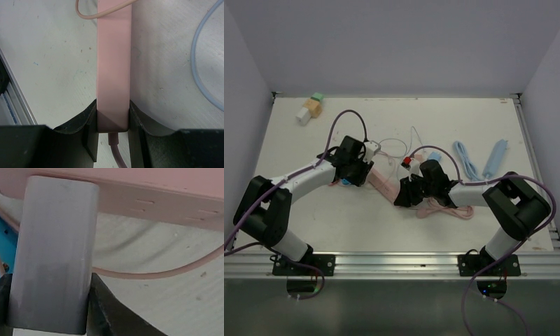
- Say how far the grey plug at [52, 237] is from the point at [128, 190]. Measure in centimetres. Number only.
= 3.6
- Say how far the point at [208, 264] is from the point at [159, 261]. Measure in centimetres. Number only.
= 2.9
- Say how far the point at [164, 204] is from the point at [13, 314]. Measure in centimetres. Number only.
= 7.7
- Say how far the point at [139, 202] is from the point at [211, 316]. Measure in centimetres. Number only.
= 10.1
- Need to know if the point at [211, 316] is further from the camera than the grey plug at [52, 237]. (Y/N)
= Y.
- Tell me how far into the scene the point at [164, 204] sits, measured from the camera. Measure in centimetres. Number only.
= 14.4
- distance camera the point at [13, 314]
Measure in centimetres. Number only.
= 11.2
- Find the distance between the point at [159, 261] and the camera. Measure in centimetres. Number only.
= 19.3
